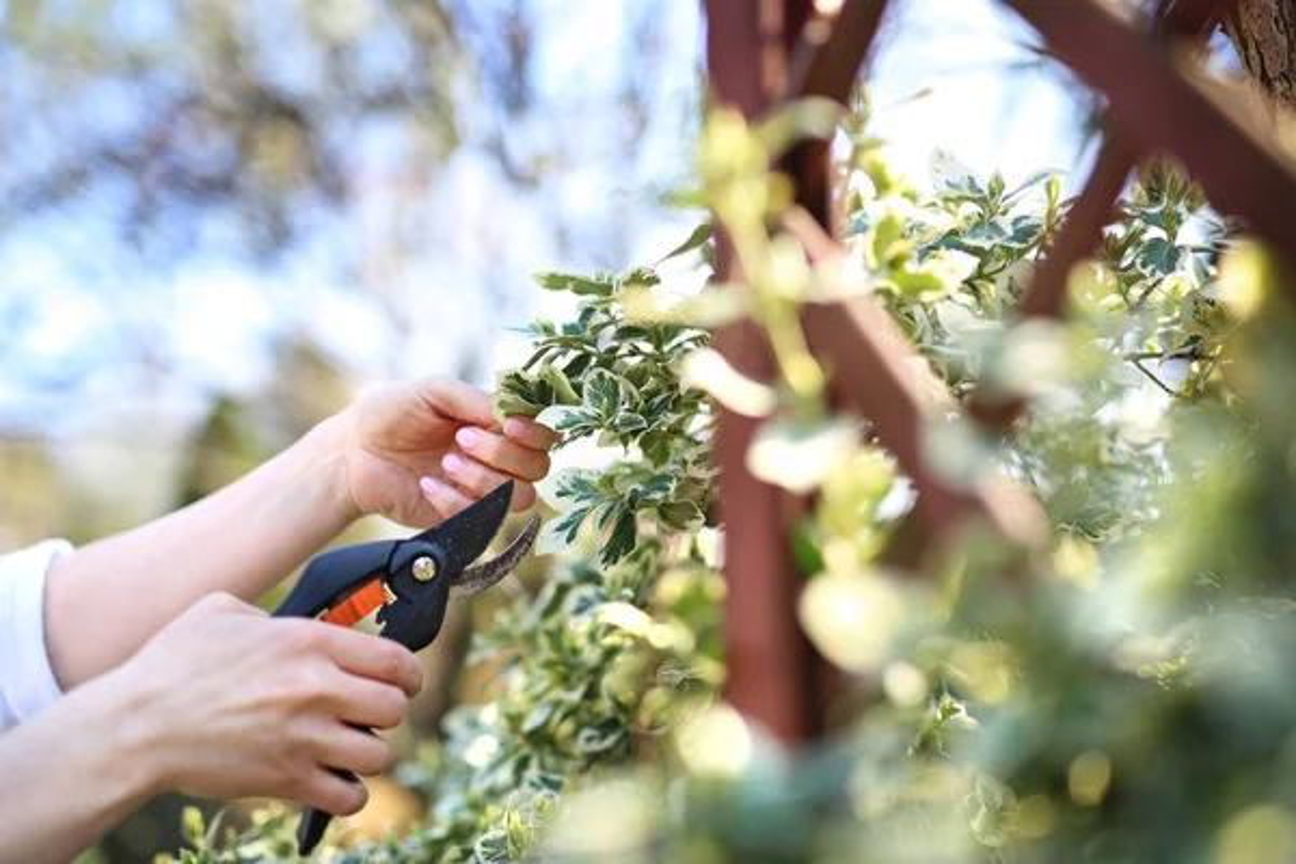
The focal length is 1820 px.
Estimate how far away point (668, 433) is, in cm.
86.1
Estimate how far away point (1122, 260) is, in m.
0.932
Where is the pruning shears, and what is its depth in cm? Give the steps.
Location: (405, 588)
Edges: (301, 852), (504, 484)
Span in pixels = sqrt((504 - 301)**2 + (852 - 484)**2) = 420 px
Actual span ~ 19.5 cm
Distance from the camera = focal length * actual span / span in pixels = 1820 * 19.5 / 420 = 84.5 cm
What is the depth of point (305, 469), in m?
1.046
